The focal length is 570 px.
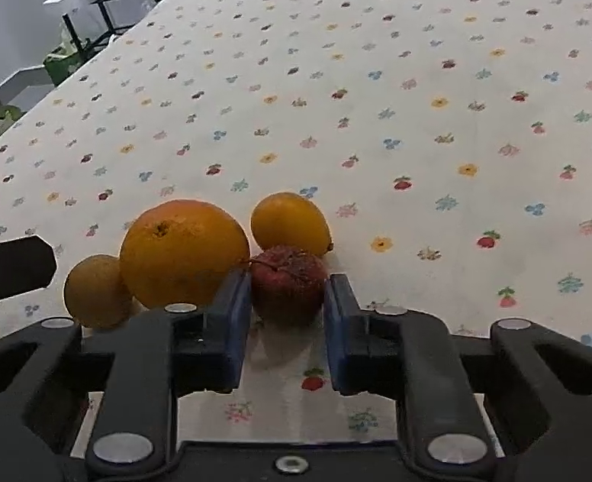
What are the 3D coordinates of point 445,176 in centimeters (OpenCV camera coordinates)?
(5.6, -2.3, 20.8)

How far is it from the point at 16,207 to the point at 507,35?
10.81 inches

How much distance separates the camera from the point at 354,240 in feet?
0.65

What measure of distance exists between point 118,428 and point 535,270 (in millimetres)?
139

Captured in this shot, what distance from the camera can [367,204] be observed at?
21.1cm

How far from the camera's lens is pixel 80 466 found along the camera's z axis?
0.194 feet

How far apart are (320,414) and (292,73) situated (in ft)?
0.68

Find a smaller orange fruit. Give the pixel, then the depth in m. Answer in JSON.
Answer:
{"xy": [291, 224], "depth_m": 0.186}

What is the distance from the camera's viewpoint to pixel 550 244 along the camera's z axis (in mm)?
170

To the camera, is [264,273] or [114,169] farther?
[114,169]

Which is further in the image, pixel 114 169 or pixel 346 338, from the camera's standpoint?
pixel 114 169

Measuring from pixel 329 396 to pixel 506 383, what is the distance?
80 millimetres

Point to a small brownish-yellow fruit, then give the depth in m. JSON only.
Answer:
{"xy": [98, 291], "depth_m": 0.189}

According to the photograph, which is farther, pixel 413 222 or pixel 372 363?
pixel 413 222

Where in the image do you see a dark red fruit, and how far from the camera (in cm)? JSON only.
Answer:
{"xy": [289, 283], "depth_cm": 14.0}

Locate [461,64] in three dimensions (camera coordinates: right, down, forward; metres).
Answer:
(0.081, -0.084, 0.260)

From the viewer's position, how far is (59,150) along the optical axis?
0.31 metres

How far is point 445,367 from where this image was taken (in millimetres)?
82

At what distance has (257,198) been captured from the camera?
230 mm

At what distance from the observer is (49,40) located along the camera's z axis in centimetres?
221.8
